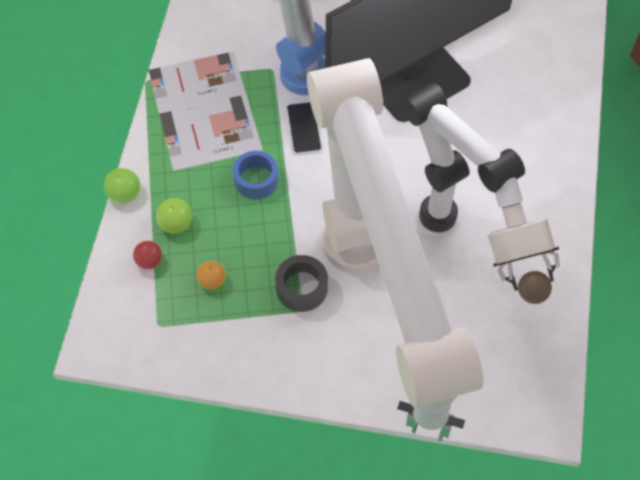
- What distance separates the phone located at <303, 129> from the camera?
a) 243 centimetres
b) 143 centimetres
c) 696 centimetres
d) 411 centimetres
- a
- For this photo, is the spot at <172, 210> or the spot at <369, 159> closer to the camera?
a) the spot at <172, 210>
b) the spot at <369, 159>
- b
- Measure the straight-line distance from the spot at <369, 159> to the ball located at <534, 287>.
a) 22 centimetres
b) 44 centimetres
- b
